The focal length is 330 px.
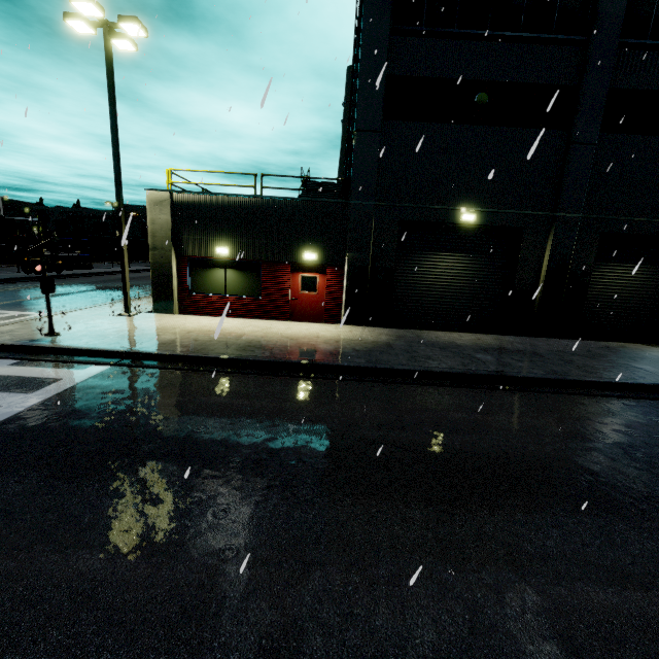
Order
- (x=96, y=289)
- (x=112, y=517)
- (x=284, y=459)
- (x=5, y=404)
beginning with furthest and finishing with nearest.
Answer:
(x=96, y=289) > (x=5, y=404) > (x=284, y=459) > (x=112, y=517)

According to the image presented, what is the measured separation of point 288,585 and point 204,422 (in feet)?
11.4

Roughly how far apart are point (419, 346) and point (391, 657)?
9.15m

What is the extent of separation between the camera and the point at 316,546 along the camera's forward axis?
11.7ft

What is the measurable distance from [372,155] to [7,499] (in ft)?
43.5

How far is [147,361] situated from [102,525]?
564cm

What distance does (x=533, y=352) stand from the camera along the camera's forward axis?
11273mm

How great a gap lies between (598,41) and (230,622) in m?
18.4

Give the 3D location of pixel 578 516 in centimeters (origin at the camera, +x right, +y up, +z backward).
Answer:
(320, -240, -424)

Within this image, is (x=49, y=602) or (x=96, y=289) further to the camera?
(x=96, y=289)

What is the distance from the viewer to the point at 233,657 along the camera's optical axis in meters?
2.55

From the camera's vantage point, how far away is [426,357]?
32.4 feet

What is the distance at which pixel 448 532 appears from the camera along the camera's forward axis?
3.85 m

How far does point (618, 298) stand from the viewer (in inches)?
551

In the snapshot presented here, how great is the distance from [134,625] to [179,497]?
4.85 feet

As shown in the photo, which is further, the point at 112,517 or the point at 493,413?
the point at 493,413

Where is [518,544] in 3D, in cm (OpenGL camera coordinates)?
(215, -245, -376)

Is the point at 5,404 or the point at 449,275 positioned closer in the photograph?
the point at 5,404

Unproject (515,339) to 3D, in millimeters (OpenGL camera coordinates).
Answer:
(7443, -392, -13195)

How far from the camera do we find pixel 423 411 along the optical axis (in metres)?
6.95

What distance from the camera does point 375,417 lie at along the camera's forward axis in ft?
21.5

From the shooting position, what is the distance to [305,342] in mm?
10789

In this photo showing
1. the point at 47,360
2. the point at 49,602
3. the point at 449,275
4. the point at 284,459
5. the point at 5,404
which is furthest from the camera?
the point at 449,275
